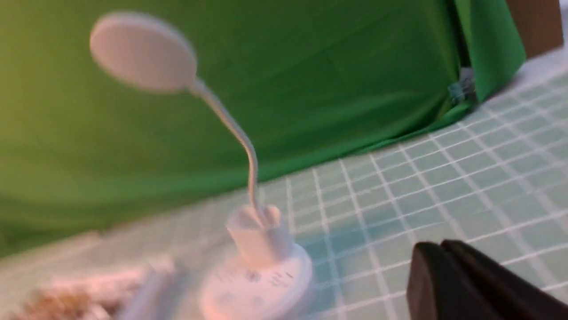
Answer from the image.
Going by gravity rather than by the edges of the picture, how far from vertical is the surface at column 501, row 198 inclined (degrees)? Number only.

90

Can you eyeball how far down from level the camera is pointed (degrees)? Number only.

29

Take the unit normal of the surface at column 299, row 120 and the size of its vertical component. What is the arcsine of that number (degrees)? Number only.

10

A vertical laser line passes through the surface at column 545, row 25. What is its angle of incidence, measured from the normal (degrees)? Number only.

85

